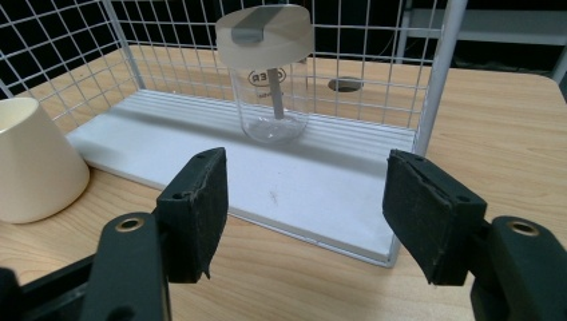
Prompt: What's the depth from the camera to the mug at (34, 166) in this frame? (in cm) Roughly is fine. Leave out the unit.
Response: 24

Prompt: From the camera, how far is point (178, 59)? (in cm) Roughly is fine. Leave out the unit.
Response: 57

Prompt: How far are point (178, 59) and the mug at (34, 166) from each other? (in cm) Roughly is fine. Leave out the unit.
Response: 38

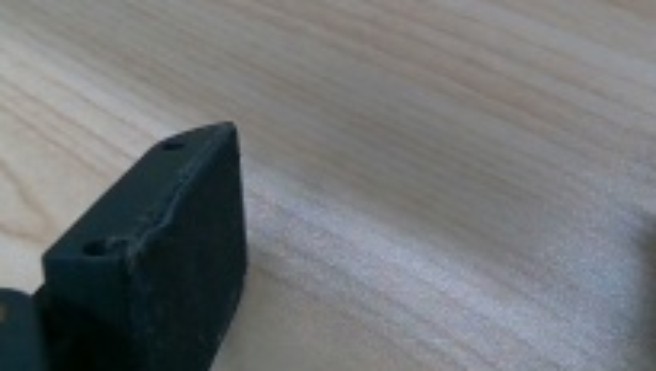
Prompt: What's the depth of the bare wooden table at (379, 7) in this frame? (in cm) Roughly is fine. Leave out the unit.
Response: 13

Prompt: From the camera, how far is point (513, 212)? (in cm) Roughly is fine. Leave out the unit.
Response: 11

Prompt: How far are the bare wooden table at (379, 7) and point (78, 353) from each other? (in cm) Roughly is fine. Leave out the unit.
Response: 8

